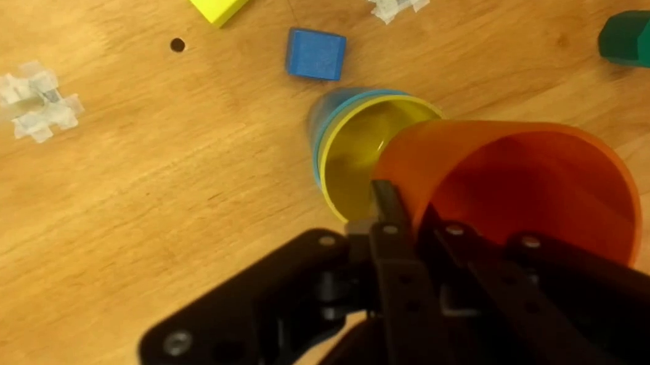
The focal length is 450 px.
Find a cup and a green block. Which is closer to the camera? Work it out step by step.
Cup: at (514, 178), depth ≈ 19.2 cm
Green block: at (642, 37), depth ≈ 31.8 cm
Compare the depths: 19.2 < 31.8
Answer: cup
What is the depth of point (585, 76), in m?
0.362
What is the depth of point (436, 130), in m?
0.175
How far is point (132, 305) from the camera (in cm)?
36.0
